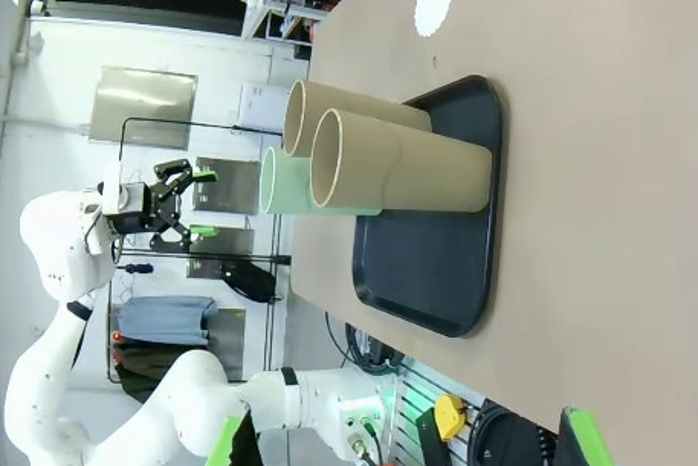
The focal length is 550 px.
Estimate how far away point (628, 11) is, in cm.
35.8
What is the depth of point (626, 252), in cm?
36.4
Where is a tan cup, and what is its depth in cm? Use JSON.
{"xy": [371, 164], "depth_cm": 44.5}
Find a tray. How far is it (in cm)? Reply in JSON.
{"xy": [422, 263], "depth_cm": 63.5}
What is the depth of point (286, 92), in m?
4.214
